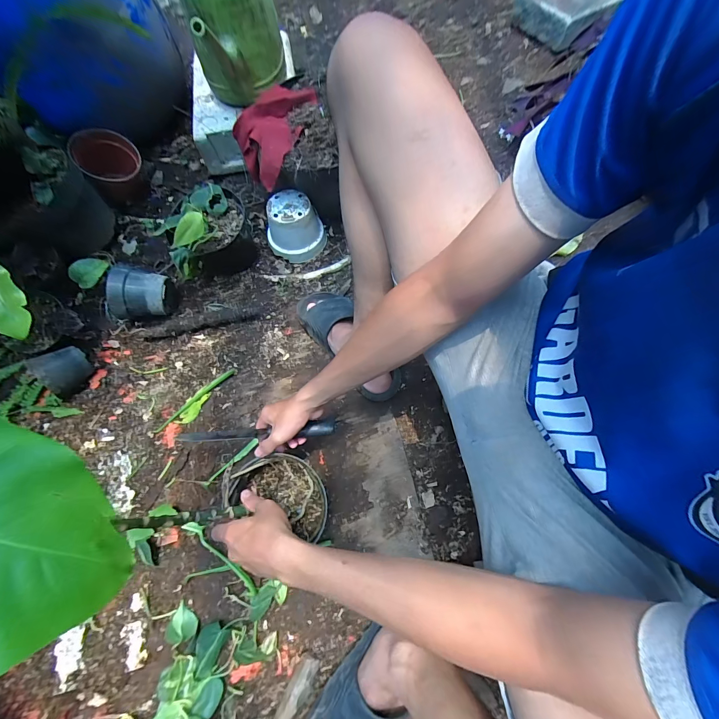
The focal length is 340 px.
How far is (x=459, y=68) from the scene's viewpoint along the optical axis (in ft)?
3.342

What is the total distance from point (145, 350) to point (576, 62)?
1.213 m

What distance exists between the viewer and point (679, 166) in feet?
0.629

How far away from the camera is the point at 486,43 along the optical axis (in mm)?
1045

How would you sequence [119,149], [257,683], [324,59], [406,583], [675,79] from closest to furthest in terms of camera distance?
[675,79] → [406,583] → [257,683] → [119,149] → [324,59]

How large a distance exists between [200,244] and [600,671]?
2.614ft

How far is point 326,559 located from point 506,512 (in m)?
0.195

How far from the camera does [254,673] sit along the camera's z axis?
549mm

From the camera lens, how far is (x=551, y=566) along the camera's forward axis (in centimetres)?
30.2

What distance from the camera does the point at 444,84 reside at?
0.341 meters

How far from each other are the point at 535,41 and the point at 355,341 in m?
1.221

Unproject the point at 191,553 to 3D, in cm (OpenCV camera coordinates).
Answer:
(-30.3, 34.9, 60.8)

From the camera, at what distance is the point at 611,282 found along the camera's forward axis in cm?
25.3

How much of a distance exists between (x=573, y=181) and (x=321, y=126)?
1.892 feet

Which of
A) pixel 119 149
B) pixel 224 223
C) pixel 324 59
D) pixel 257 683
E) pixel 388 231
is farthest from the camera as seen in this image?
pixel 324 59

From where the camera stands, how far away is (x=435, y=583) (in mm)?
287

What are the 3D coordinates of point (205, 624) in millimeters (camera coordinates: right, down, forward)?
(-259, 447, 570)

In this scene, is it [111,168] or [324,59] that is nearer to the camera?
[111,168]

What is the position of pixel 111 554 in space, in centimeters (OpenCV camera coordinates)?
(-17.8, 13.9, 24.2)

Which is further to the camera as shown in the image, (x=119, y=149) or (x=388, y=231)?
(x=119, y=149)

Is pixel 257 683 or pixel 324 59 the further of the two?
pixel 324 59

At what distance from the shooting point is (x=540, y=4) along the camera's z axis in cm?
97.9

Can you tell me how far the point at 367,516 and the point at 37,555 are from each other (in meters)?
0.488
